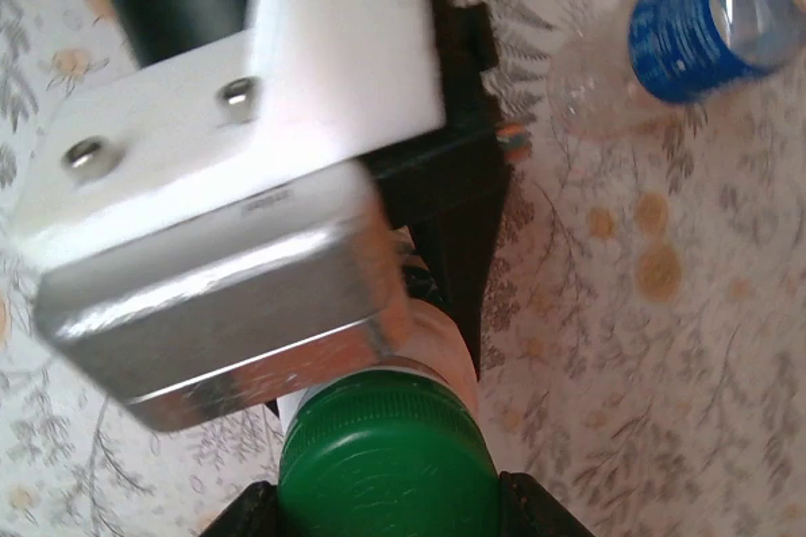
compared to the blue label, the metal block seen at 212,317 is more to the left in this shot.
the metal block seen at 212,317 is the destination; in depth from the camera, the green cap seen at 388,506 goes closer
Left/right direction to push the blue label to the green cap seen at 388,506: left.
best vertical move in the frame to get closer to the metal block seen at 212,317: up
